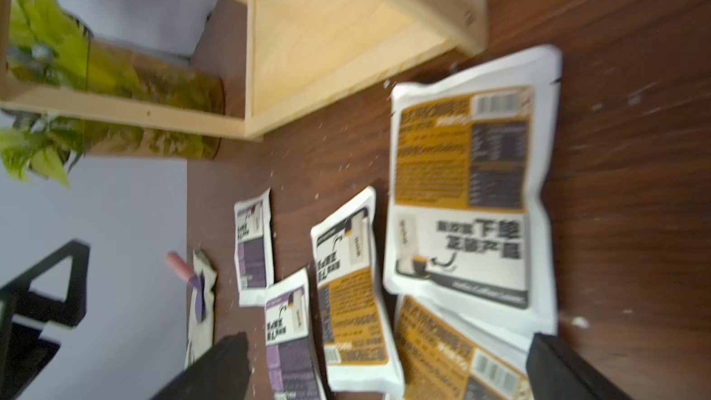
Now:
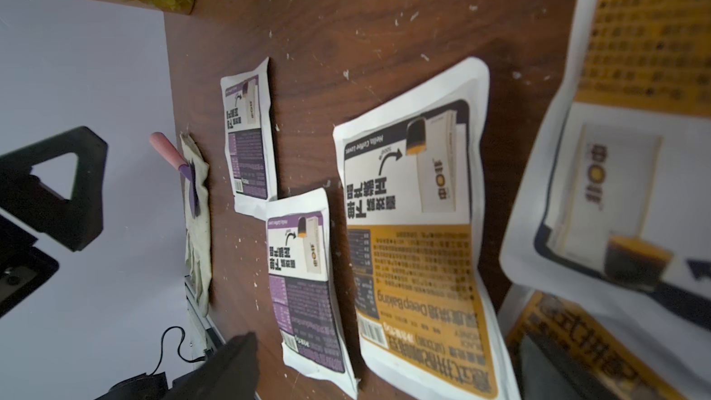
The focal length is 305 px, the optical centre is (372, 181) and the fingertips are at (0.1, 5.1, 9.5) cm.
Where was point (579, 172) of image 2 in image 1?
[399, 233]
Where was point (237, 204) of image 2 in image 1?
[241, 299]
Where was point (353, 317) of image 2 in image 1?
[323, 354]
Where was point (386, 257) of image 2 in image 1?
[336, 298]
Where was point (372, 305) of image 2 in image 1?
[330, 333]
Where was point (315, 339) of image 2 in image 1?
[300, 387]
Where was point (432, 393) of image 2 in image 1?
[364, 381]
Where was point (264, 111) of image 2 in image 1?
[266, 224]
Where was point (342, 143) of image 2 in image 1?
[316, 237]
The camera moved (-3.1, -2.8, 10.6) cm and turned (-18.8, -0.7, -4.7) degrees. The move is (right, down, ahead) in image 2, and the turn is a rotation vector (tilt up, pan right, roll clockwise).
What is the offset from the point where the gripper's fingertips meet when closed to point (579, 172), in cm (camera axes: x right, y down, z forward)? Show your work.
Same point in image 1: (399, 233)
Lens distortion: small
With the camera's turn undone = (399, 233) rotated by (18.8, 0.7, 4.7) degrees = (402, 134)
Disparity in x = 402 − 579 = -177 px
Pixels from centre = 402 − 372 = 30 px
Depth = (focal length × move right − pixels from centre × move ahead) ÷ disparity = (305 × (-3.1) − 30 × 10.6) ÷ (-177) = (-945.5 − 318) ÷ (-177) = -1263.5 ÷ (-177) = 7.1 cm
Right of the camera = (x − centre x) × depth ÷ focal length = (579 − 372) × 7.1 ÷ 305 = 4.8 cm
Down from the camera = (y − centre y) × depth ÷ focal length = (172 − 181) × 7.1 ÷ 305 = -0.2 cm
From the fingertips = (right, down, depth) − fingertips = (4.8, -0.2, 7.1) − (0.1, 5.1, 9.5) = (4.7, -5.3, -2.4) cm
Would closing now pinch that exact spot? no
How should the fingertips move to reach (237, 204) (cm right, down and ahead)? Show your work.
Same point in image 1: (241, 299)
Lens distortion: small, but non-square pixels can throw off triangulation
Depth by eye ≈ 30.8 cm
Right of the camera = (x − centre x) × depth ÷ focal length = (237 − 372) × 30.8 ÷ 305 = -13.6 cm
Down from the camera = (y − centre y) × depth ÷ focal length = (204 − 181) × 30.8 ÷ 305 = 2.3 cm
From the fingertips = (right, down, depth) − fingertips = (-13.6, 2.3, 30.8) − (0.1, 5.1, 9.5) = (-13.7, -2.8, 21.3) cm
Would closing now pinch that exact spot? no
